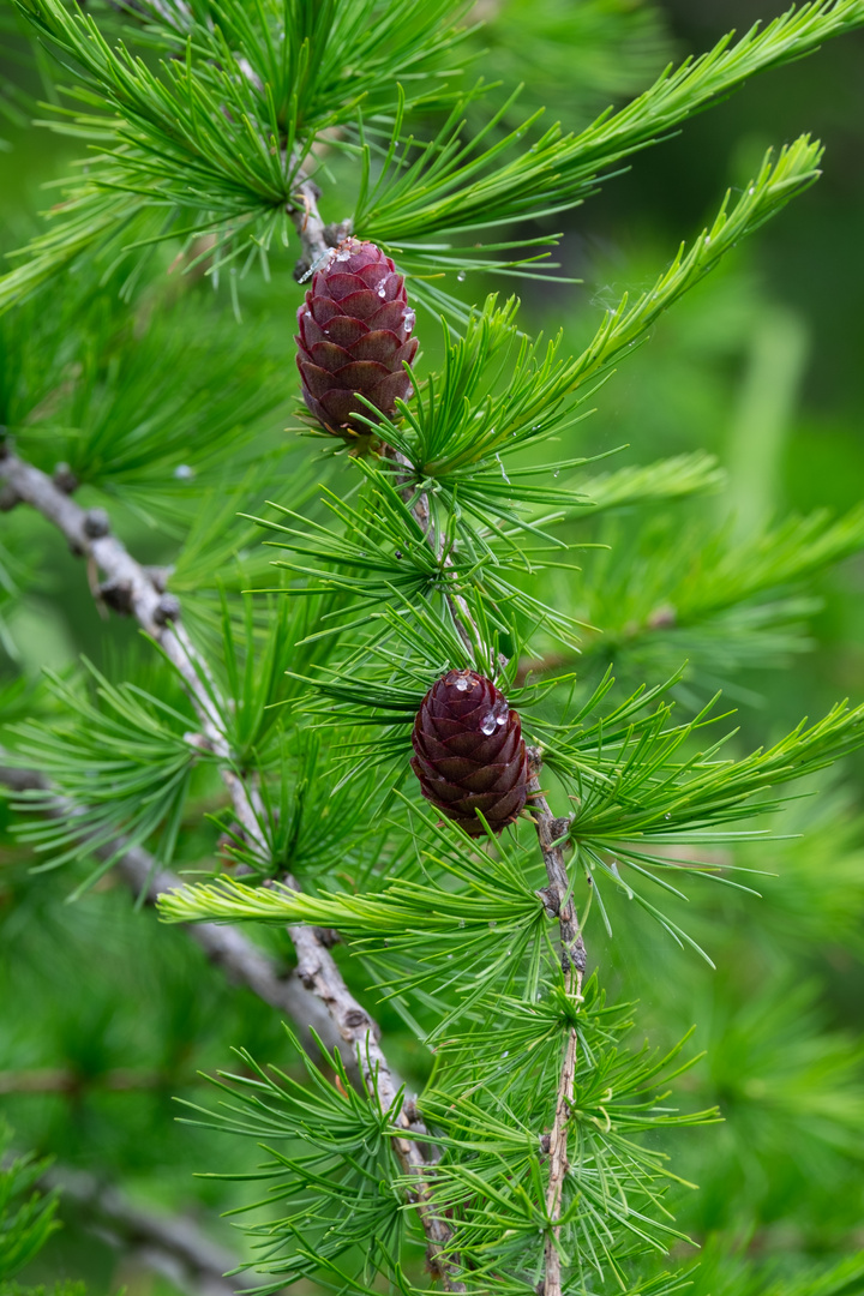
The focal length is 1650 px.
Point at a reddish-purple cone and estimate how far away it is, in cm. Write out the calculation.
Location: (355, 337)
Endpoints: (347, 427), (358, 239)
Apparent size = sqrt((358 - 347)^2 + (427 - 239)^2) = 188 px
Actual size: about 2.9 cm
Distance from the camera = focal length * actual size / apparent size = 1650 * 2.9 / 188 = 25.5 cm
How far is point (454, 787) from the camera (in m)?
0.25
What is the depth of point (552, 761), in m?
0.26
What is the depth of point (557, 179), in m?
0.28
